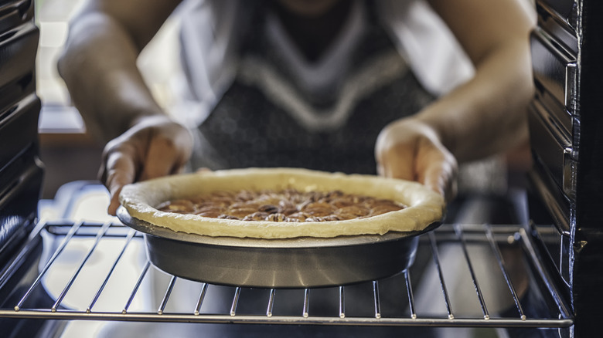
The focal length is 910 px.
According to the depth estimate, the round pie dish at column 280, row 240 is 65.2 cm from the camera.
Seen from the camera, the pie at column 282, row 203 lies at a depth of 78.4 cm.
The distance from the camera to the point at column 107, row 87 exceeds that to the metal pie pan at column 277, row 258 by 31.1 cm.
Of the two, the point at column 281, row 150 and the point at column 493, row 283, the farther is the point at column 281, row 150.
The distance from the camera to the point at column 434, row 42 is 115.7 cm.
